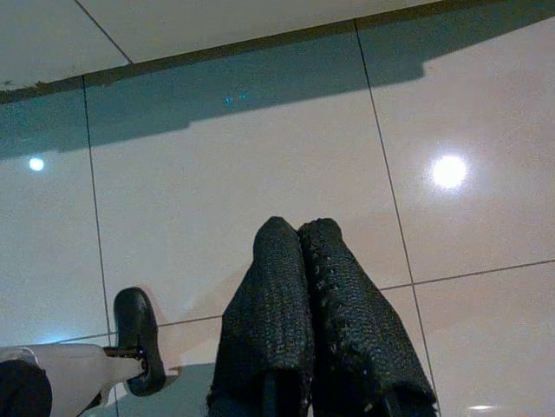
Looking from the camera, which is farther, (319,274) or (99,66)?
(99,66)

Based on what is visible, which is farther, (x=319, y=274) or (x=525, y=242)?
(x=525, y=242)

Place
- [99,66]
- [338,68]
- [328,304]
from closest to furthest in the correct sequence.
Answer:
1. [328,304]
2. [99,66]
3. [338,68]

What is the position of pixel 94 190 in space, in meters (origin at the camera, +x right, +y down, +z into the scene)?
(-0.359, -0.025, 0.682)

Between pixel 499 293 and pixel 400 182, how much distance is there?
0.26 meters

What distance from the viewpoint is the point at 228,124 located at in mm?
680

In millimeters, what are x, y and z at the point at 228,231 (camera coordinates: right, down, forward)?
(-93, 52, 655)

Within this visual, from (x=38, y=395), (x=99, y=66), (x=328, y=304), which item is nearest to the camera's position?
(x=328, y=304)

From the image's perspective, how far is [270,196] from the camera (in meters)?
0.66

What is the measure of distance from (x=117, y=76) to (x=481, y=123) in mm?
711

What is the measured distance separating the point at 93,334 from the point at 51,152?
364 mm

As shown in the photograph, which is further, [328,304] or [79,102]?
[79,102]

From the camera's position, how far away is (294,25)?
0.59 metres

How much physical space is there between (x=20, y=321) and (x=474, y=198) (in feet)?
2.87

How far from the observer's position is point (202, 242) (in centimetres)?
65.6

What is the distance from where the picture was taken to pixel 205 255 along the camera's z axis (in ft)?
2.14

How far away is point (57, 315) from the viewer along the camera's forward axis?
2.153ft

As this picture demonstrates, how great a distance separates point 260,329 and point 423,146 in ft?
2.19

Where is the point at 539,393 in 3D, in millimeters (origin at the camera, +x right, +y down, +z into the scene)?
(437, 317, 592)

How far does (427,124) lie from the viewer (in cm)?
66.1

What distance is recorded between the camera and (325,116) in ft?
2.21

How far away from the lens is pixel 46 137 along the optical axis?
27.58 inches

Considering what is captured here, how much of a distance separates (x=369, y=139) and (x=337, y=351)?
0.64 m
